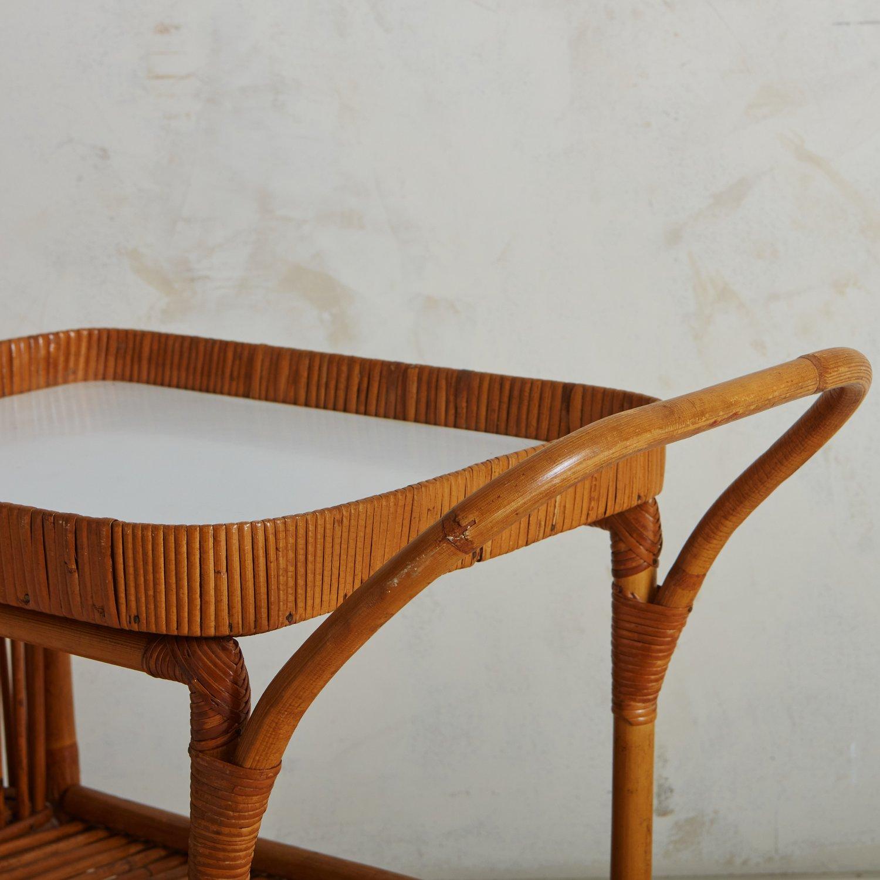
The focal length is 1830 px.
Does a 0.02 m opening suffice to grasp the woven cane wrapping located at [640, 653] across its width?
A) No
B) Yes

A) No

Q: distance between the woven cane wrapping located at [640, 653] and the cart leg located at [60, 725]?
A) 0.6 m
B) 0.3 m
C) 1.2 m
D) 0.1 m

A) 0.6 m

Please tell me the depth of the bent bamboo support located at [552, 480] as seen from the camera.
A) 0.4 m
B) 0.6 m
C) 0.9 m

C) 0.9 m

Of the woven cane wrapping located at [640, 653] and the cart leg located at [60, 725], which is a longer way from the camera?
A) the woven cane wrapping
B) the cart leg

B) the cart leg

